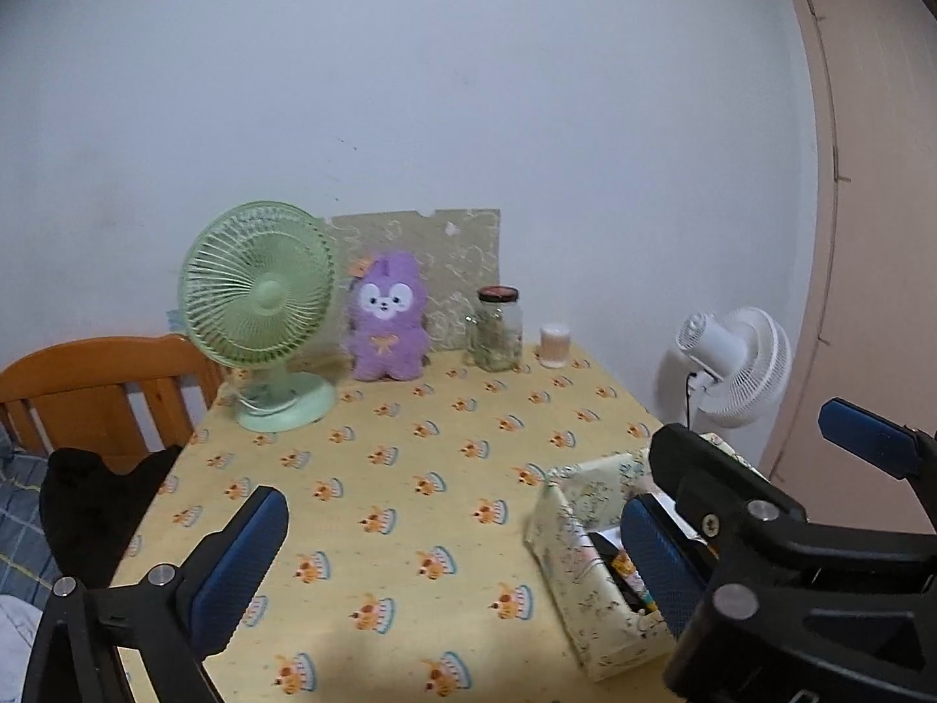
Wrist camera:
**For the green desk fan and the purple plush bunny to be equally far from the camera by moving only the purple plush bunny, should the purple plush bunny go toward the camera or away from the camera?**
Toward the camera

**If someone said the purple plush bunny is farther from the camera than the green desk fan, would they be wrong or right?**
Right

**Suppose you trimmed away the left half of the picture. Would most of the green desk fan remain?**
No

